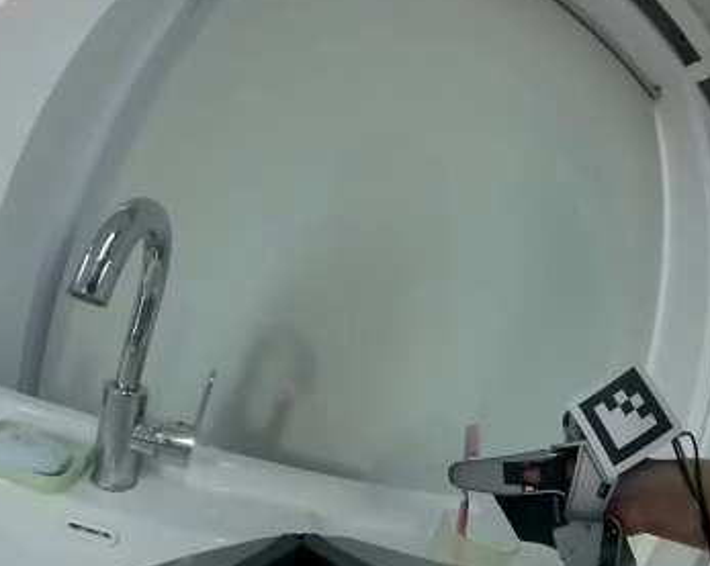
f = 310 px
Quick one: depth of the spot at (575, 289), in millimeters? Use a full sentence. From the lens, the spot at (575, 289) is about 758 millimeters away.
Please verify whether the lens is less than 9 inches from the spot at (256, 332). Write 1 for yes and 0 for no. 0
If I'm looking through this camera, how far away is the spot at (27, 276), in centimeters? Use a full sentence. From the lens, the spot at (27, 276) is about 32.3 centimeters away.
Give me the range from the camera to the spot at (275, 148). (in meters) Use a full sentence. In this image, the depth of the spot at (275, 148) is roughly 0.551 meters.
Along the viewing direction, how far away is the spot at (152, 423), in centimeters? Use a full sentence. The z-distance from the camera to the spot at (152, 423) is 23.7 centimeters.
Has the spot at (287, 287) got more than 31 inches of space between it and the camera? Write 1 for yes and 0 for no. 0
